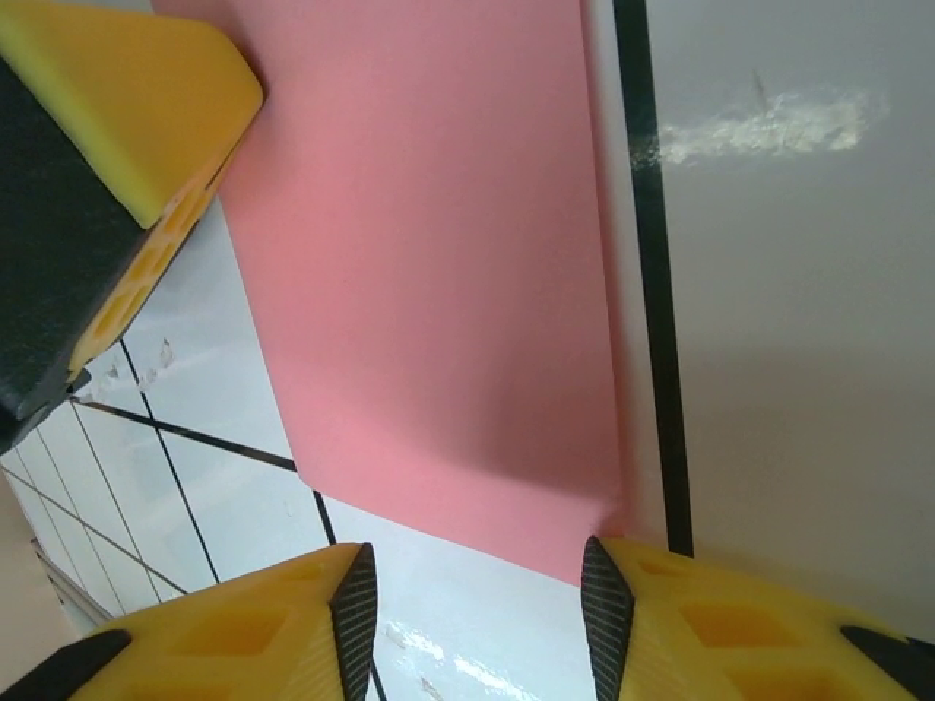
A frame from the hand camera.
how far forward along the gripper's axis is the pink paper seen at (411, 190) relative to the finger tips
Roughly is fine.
3 cm.

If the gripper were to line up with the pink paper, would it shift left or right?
Left for the pink paper.

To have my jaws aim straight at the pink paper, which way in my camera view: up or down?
Nudge it up.

